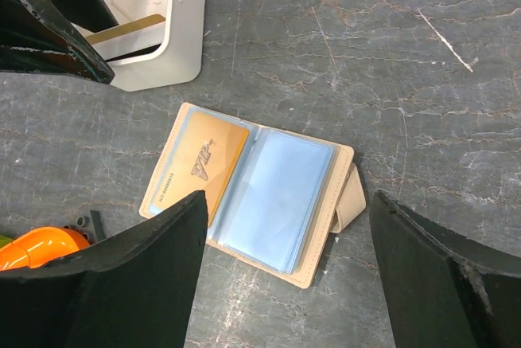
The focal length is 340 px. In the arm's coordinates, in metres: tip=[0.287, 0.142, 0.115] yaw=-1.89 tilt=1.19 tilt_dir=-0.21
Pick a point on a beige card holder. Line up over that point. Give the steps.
Beige card holder: pixel (341, 204)
Where the gripper would land: (325, 220)
Offset right in the image ≈ 0.011 m
Offset up in the image ≈ 0.010 m
Image right, in the arm's axes = (cos(yaw), sin(yaw)) = (cos(-1.89), sin(-1.89)) = (-0.314, -0.949)
Image up, in the arm's axes = (-sin(yaw), cos(yaw)) = (0.949, -0.314)
Move = offset right × image right + offset up × image up = 0.011 × (-0.314, -0.949) + 0.010 × (0.949, -0.314) = (0.006, -0.014) m
Goal = tip + move = (0.287, 0.142) + (0.006, -0.014) = (0.293, 0.128) m
Length of the move = √(0.006² + (-0.014)²) = 0.015 m
Already lined up (within 0.02 m)? 0.015 < 0.02, so yes
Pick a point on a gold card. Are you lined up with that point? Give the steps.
Gold card: pixel (212, 141)
Where the gripper would land: (325, 220)
Offset right in the image ≈ -0.091 m
Offset up in the image ≈ 0.066 m
Image right, in the arm's axes = (cos(yaw), sin(yaw)) = (cos(-1.89), sin(-1.89)) = (-0.314, -0.949)
Image up, in the arm's axes = (-sin(yaw), cos(yaw)) = (0.949, -0.314)
Move = offset right × image right + offset up × image up = -0.091 × (-0.314, -0.949) + 0.066 × (0.949, -0.314) = (0.091, 0.066) m
Goal = tip + move = (0.287, 0.142) + (0.091, 0.066) = (0.378, 0.208) m
Length of the move = √(0.091² + 0.066²) = 0.112 m
Lined up (within 0.02 m)? 0.112 ≥ 0.02, so no
